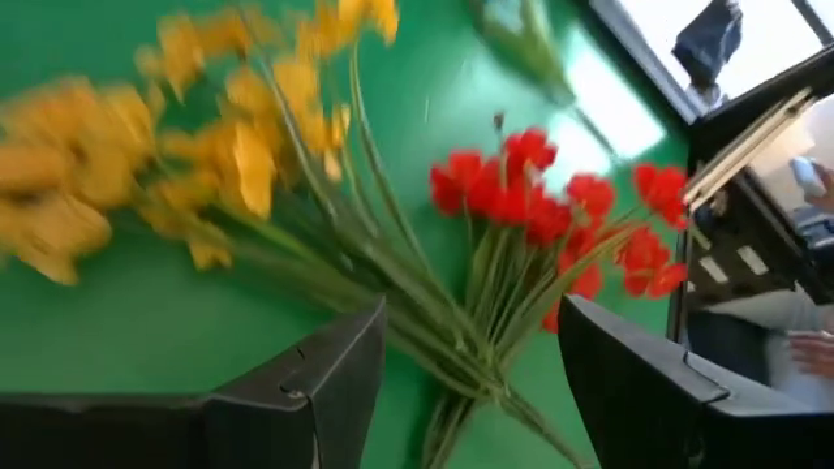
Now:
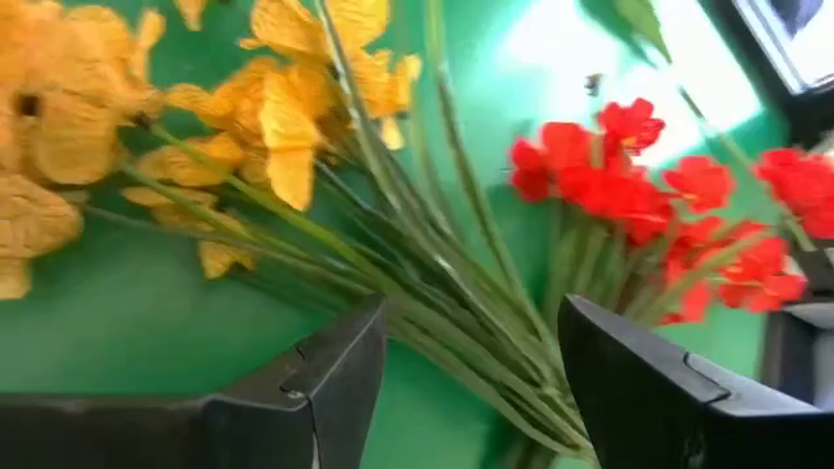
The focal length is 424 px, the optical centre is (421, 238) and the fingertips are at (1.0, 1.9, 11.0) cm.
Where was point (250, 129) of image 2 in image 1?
[226, 164]
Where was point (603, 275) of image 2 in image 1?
[510, 267]
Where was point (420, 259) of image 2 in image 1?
[351, 252]
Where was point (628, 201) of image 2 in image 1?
[529, 209]
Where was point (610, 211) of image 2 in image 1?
[513, 217]
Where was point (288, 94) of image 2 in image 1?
[253, 139]
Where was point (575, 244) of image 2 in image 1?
[487, 244]
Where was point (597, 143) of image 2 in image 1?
[502, 166]
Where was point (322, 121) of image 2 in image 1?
[277, 157]
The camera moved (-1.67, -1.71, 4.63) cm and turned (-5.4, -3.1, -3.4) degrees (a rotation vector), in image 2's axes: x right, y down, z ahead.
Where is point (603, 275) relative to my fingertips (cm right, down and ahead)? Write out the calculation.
Match in image 1: (510, 267)
Lens distortion: small
Corrected for the turn = (510, 267) rotated by (5.4, 3.1, 3.4) degrees = (533, 233)
Shift in x = 533 - 603 = -70 px
Pixels from centre = 533 - 421 = 112 px
Depth = (focal length * move right - pixels from centre * move ahead) / shift = (424 * (-1.67) - 112 * 4.63) / (-70) = (-708.08 - 518.56) / (-70) = -1226.64 / (-70) = 17.5 cm
Right of the camera = (x - centre x) * depth / focal length = (603 - 421) * 17.5 / 424 = 7.5 cm
Down from the camera = (y - centre y) * depth / focal length = (275 - 238) * 17.5 / 424 = 1.5 cm
From the fingertips = (right, down, depth) - fingertips = (7.5, 1.5, 17.5) - (1.0, 1.9, 11.0) = (6.5, -0.4, 6.5) cm
Between the fingers? no
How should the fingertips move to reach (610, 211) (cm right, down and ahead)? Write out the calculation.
Match in image 1: (513, 217)
Lens distortion: small
Corrected for the turn = (513, 217) rotated by (5.4, 3.1, 3.4) degrees = (541, 182)
Shift in x = 541 - 610 = -69 px
Pixels from centre = 541 - 421 = 120 px
Depth = (focal length * move right - pixels from centre * move ahead) / shift = (424 * (-1.67) - 120 * 4.63) / (-69) = (-708.08 - 555.6) / (-69) = -1263.68 / (-69) = 18.3 cm
Right of the camera = (x - centre x) * depth / focal length = (610 - 421) * 18.3 / 424 = 8.2 cm
Down from the camera = (y - centre y) * depth / focal length = (211 - 238) * 18.3 / 424 = -1.2 cm
From the fingertips = (right, down, depth) - fingertips = (8.2, -1.2, 18.3) - (1.0, 1.9, 11.0) = (7.2, -3.1, 7.3) cm
Between the fingers? no
